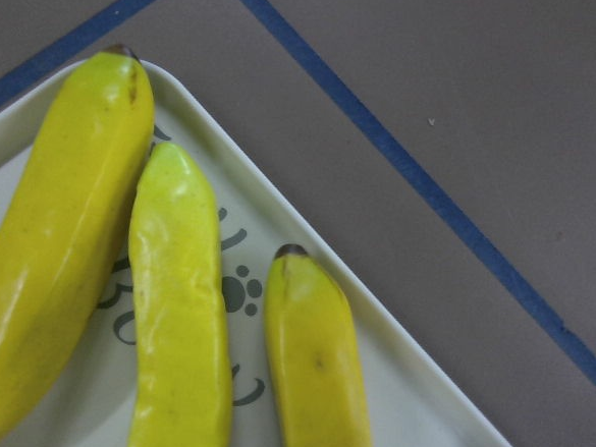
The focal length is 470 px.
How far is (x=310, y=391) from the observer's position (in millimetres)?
157

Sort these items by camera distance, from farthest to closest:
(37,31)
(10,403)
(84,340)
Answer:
(37,31) → (84,340) → (10,403)

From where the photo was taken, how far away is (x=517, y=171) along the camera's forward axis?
0.714 feet

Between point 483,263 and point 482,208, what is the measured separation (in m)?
0.03

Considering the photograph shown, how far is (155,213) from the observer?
16.4 cm

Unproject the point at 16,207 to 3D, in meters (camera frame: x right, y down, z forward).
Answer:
(-0.090, -0.005, 0.154)

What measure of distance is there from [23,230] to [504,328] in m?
0.19

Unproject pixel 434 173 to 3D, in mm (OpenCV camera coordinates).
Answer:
(61, -22, 213)

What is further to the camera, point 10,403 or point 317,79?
point 317,79

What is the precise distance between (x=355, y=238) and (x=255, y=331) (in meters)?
0.06

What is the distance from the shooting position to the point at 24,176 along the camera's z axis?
15.8 centimetres

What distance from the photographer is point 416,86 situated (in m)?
0.22

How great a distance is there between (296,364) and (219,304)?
0.109ft

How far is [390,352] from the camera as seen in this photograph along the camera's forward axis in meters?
0.19

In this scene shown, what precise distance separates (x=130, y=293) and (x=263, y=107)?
0.10 meters

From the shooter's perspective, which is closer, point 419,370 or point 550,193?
point 419,370

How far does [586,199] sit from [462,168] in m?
0.06

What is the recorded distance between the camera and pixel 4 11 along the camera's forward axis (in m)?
0.20

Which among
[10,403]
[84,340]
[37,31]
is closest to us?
[10,403]

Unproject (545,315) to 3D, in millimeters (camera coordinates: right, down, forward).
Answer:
(109, 40, 206)

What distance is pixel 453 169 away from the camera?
21.4cm

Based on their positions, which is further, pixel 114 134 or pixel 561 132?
pixel 561 132

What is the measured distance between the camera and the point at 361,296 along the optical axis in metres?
0.19
